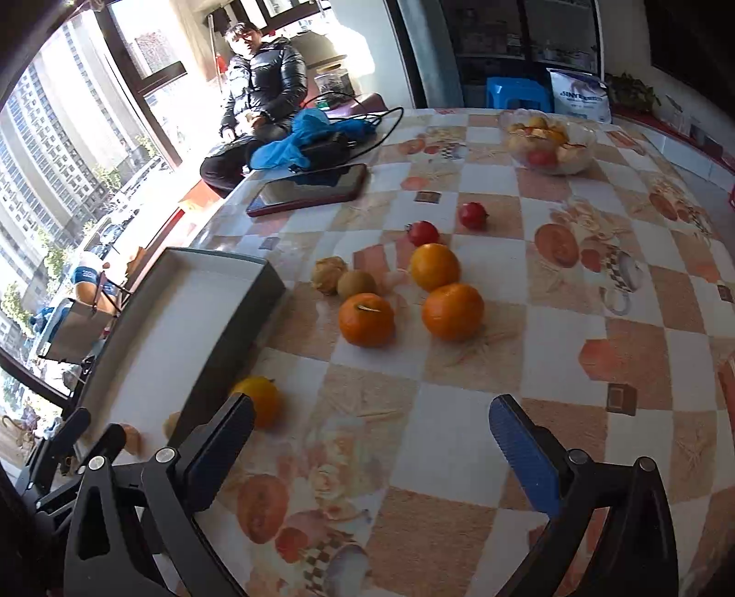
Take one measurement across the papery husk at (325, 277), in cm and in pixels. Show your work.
True size ≈ 2.9 cm
Endpoints: (319, 290), (336, 256)
Size in pixels = sqrt((336 - 319)^2 + (290 - 256)^2) = 38 px
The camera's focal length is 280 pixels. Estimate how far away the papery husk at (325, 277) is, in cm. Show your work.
Distance from the camera = focal length * true size / size in pixels = 280 * 2.9 / 38 = 21.4 cm
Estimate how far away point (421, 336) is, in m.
0.18
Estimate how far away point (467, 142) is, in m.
0.32
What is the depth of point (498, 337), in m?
0.17
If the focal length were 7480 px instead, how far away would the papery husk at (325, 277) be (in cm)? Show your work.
Distance from the camera = focal length * true size / size in pixels = 7480 * 2.9 / 38 = 570.8 cm
